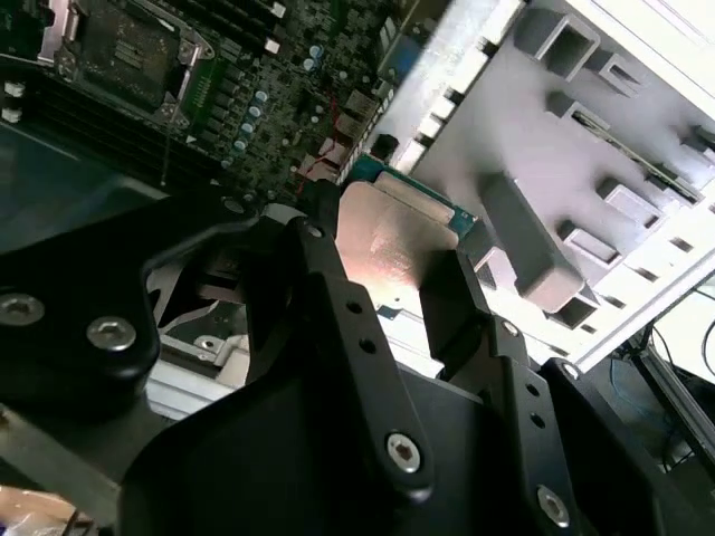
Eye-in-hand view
I need to know: is the surface at (47, 122) nearer the camera than the surface at (582, 306) is?
Yes.
Guess how far the surface at (695, 168) is from the lens. Give it in cm.
35.7 cm.
What depth does the camera see the surface at (362, 353) at in cm?
7.5 cm.
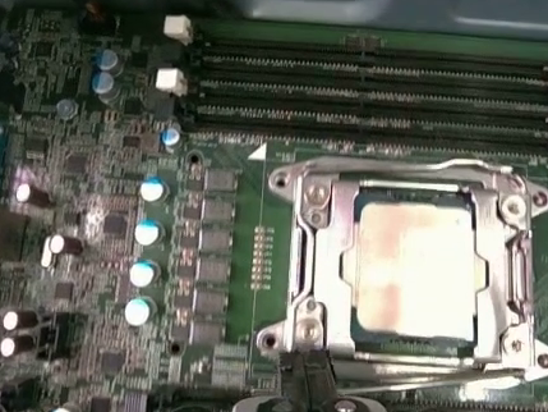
Guess how far the surface at (178, 1) is from the lens. Give it in cm.
18.5 cm.
What depth does the camera see the surface at (275, 237) at in cm?
18.0 cm.
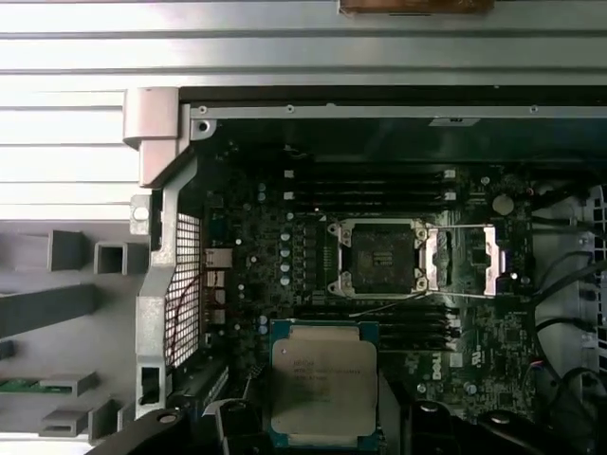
Guess how far the surface at (572, 391) is from the lens. Give it in cm.
36.1 cm.
What depth does the camera see the surface at (15, 391) at in cm?
34.3 cm.
